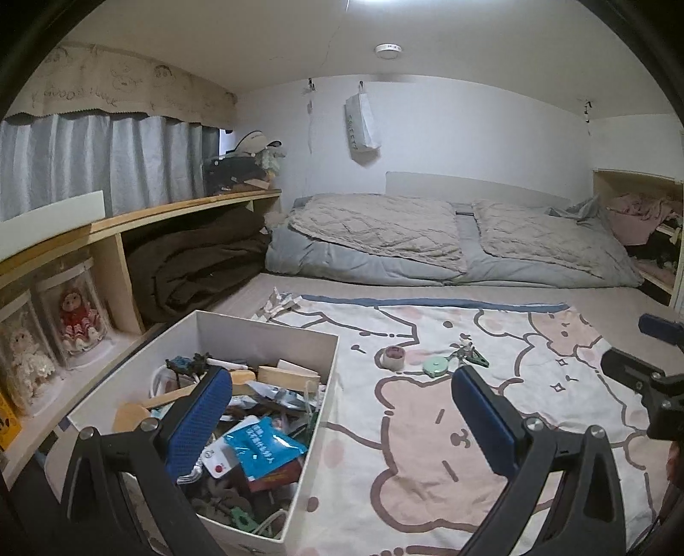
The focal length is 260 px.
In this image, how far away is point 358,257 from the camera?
935 millimetres

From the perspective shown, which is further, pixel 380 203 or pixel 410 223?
pixel 380 203

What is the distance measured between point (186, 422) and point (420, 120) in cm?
143.6

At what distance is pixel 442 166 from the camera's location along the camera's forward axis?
115.4 cm

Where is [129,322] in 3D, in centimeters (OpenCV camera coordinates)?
(-50.7, 6.8, 48.4)

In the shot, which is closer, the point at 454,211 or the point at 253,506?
the point at 253,506

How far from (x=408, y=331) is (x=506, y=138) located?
1253 millimetres

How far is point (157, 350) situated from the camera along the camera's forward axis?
1.043 ft

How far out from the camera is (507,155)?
3.460ft

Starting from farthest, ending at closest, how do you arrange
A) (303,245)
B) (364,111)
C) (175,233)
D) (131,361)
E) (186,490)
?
1. (364,111)
2. (303,245)
3. (175,233)
4. (131,361)
5. (186,490)

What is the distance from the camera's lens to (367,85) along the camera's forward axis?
103.1cm

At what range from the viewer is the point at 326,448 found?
1.030 ft

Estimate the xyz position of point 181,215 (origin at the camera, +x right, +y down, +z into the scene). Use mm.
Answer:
(-486, -241, 684)

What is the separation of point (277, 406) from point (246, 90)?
1.585 metres

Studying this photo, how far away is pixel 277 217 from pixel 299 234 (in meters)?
0.178

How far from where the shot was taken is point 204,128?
0.997 metres

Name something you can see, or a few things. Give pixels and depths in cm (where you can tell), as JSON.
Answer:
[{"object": "wooden shelf", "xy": [170, 213], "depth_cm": 56.8}, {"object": "blue packet", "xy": [265, 445], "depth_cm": 21.4}, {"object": "white box", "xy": [316, 427]}]

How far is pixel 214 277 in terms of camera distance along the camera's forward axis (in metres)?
0.670
